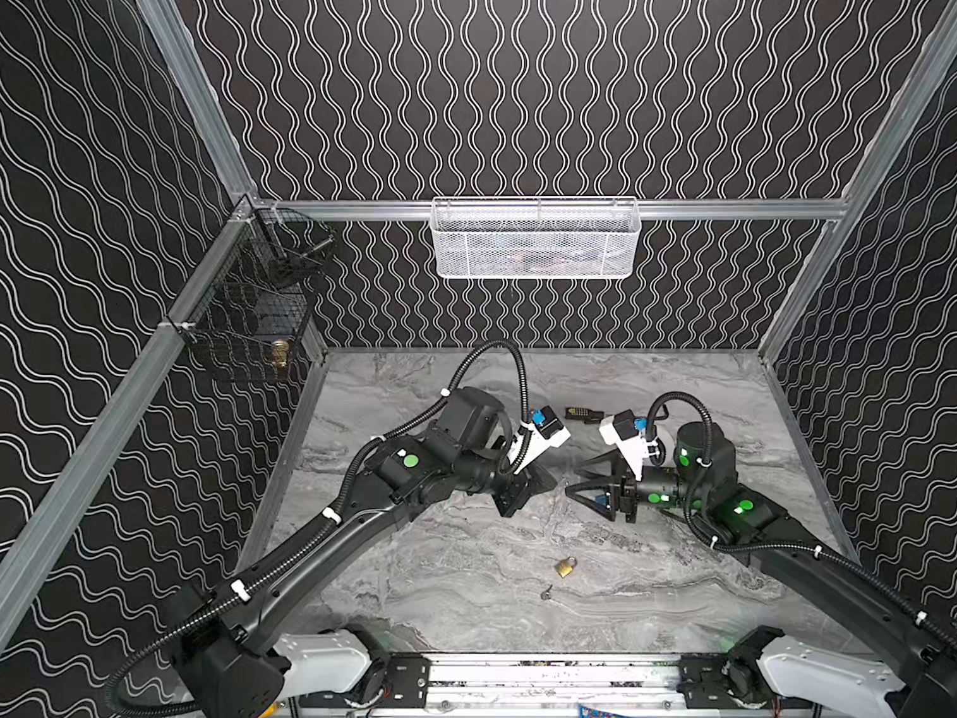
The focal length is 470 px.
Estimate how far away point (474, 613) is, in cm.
82.9
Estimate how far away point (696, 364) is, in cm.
119.8
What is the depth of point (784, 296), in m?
1.128
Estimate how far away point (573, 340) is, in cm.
124.0
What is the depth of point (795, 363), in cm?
114.0
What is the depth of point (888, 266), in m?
0.845
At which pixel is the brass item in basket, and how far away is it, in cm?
(279, 346), 82.4 cm
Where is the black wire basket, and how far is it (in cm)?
(249, 310), 95.1 cm
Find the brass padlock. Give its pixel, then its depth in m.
(565, 567), 0.864 m
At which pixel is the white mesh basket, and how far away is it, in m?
(518, 237), 1.291 m
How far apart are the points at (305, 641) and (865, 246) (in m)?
1.150
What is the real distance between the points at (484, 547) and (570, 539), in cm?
16.8
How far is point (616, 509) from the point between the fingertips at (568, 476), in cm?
9.5
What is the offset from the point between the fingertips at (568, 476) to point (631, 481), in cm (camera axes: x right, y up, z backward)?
7.7, 0.6, 7.7
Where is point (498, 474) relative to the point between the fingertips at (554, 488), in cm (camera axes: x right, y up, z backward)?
-7.9, 3.5, 9.3
